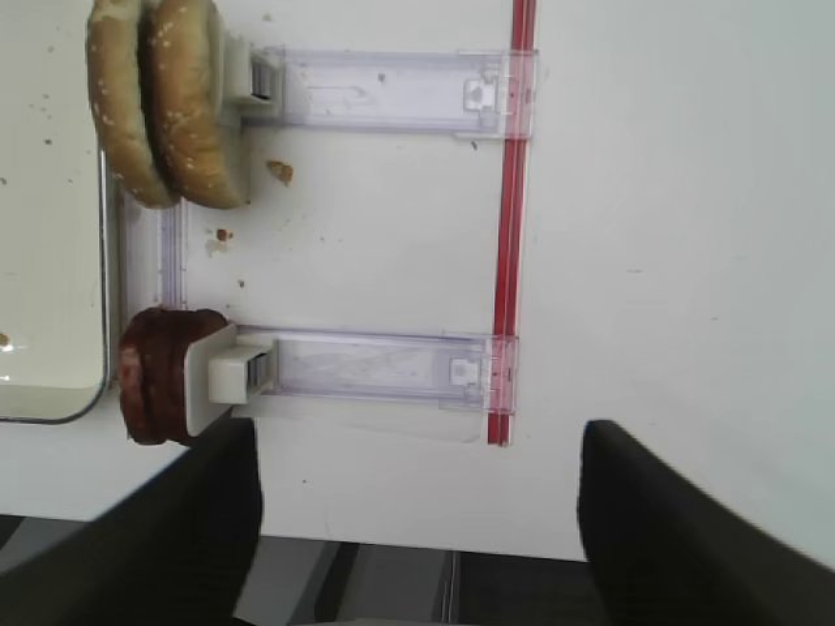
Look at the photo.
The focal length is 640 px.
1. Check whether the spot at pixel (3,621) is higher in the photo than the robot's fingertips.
no
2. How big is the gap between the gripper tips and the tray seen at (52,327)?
27.4 cm
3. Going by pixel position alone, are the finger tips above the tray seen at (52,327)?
no
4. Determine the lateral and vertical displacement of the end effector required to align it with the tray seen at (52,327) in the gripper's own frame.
18.3 cm left, 6.0 cm down
